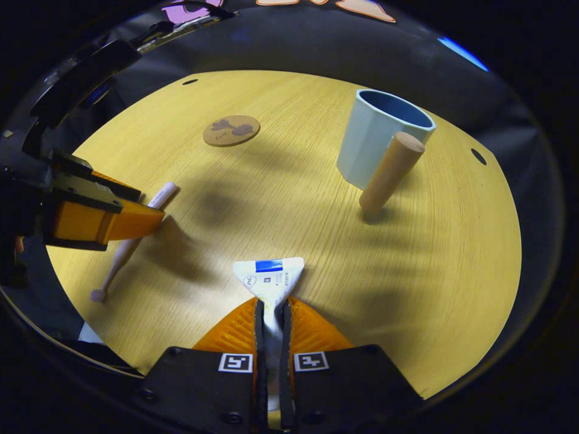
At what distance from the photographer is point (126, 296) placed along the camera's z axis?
0.12 m

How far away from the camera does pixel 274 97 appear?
30.3 cm

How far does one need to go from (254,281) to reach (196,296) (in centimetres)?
5.8

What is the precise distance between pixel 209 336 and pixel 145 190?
0.680 feet

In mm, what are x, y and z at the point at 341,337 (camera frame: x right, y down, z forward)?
(28, 70, 79)

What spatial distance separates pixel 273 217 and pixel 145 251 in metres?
0.14

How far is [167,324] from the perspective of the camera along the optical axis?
0.12m

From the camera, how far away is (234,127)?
0.793 ft

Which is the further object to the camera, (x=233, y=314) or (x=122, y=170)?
(x=122, y=170)

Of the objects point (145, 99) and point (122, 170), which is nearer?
point (122, 170)

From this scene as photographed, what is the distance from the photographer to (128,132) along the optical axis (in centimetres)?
26.8

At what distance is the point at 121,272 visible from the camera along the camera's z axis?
0.14m

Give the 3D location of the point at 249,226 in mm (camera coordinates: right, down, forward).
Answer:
(-35, 9, 169)

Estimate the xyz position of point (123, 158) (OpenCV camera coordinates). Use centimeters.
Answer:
(-27.5, -11.6, 22.2)

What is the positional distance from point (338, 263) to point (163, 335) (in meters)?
0.17

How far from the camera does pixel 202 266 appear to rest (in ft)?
0.49

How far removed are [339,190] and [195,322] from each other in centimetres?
19.5

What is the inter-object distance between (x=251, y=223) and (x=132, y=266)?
0.14 m

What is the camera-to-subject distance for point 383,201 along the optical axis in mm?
138

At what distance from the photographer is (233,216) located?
0.17m

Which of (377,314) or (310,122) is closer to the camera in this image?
(377,314)

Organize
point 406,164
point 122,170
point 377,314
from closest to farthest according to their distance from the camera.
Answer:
point 406,164, point 377,314, point 122,170

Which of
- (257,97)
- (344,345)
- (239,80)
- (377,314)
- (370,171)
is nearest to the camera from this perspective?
(344,345)
